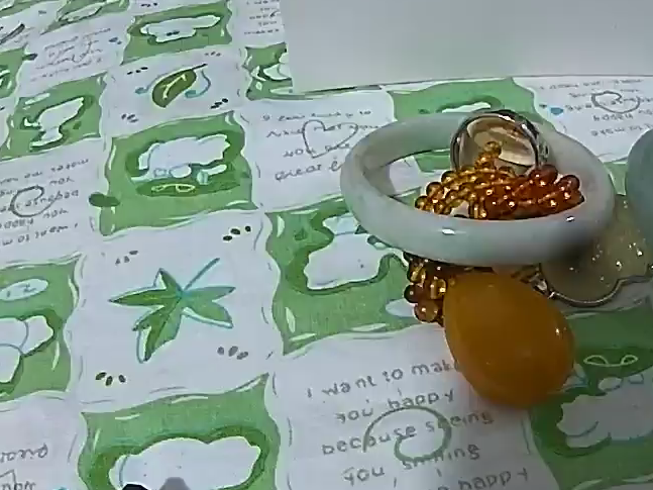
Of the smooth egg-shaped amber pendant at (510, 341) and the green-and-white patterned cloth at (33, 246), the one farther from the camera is the green-and-white patterned cloth.
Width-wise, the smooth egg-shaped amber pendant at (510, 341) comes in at three centimetres.
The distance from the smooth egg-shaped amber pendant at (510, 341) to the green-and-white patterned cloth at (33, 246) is thirteen centimetres.
